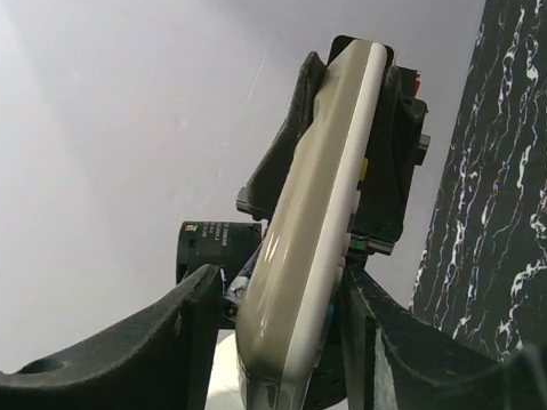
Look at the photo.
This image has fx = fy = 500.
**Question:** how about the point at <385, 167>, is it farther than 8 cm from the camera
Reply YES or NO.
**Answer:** YES

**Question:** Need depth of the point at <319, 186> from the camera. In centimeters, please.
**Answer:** 13.3

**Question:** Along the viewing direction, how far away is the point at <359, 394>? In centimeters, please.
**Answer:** 10.2

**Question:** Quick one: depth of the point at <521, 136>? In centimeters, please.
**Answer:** 60.0

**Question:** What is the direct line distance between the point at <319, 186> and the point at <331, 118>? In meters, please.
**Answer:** 0.028

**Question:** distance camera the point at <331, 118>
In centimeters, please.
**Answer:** 15.1

